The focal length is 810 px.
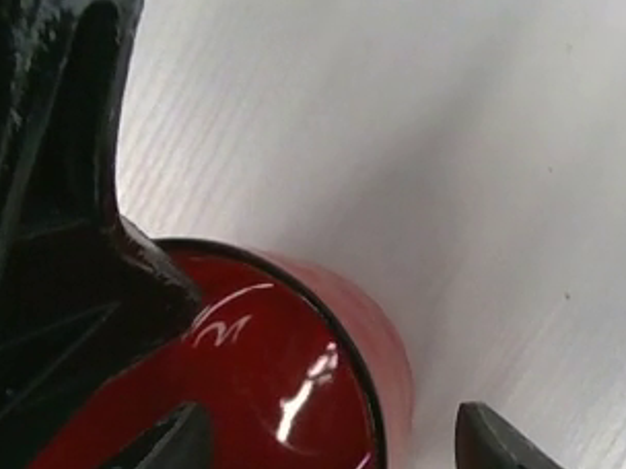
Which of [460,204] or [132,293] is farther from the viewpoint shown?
[460,204]

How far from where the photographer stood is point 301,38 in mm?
255

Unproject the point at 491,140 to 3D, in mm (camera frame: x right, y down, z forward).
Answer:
(53, -27, 240)

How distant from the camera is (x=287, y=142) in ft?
0.834

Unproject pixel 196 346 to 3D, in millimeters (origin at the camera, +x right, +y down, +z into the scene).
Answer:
(-33, 32, 231)

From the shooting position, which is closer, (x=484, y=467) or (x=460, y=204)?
(x=484, y=467)

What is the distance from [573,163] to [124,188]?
14.0 cm

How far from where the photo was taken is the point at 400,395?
21.4 centimetres

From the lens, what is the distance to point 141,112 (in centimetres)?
26.6

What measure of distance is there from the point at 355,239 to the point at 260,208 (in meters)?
0.032

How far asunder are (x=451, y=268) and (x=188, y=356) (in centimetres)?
8.2

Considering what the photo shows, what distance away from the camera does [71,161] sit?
92 millimetres

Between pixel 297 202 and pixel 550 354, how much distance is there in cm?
8.9

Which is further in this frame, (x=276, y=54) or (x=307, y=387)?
(x=276, y=54)

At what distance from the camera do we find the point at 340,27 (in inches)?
9.92

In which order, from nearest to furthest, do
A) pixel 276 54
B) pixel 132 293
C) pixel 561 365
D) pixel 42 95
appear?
pixel 42 95 < pixel 132 293 < pixel 561 365 < pixel 276 54

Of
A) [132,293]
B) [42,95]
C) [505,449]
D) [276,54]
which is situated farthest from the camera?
[276,54]

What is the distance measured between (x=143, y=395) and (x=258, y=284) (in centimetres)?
4.5

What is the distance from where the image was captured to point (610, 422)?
227 mm

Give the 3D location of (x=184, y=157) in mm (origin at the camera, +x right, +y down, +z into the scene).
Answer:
(-41, -24, 262)

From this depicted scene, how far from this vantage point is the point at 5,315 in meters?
0.117

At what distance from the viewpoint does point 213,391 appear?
23.2 centimetres

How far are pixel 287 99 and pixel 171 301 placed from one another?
114 mm
